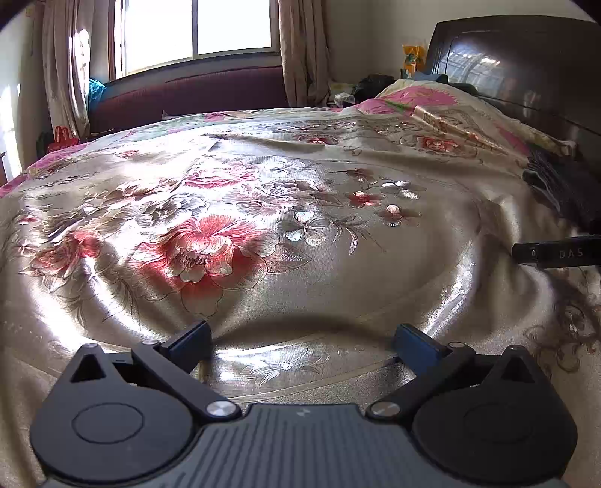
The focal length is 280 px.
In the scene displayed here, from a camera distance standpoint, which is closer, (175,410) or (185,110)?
(175,410)

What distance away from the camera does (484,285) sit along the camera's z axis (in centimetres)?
16.0

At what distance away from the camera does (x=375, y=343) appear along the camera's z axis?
0.137 metres

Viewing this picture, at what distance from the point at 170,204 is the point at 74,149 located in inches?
43.63

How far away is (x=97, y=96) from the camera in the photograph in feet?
4.893

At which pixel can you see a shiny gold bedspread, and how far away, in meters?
(263, 233), 0.210 meters

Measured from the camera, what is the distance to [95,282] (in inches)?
5.98

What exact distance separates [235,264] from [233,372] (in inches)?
2.98

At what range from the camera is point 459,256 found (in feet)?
0.607

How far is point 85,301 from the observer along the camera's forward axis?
136mm

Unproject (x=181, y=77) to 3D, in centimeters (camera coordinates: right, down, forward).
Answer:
(-95.4, -143.8, 171.7)

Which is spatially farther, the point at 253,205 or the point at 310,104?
the point at 310,104

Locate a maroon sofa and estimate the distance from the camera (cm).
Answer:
[188, 93], 168.5 cm

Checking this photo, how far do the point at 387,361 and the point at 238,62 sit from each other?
7.771ft

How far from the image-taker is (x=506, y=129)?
0.530 metres

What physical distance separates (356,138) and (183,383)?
57.8 cm

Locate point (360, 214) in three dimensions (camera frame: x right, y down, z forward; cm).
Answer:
(5.1, -4.0, 24.0)

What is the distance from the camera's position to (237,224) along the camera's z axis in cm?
22.3

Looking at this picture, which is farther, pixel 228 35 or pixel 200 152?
pixel 228 35
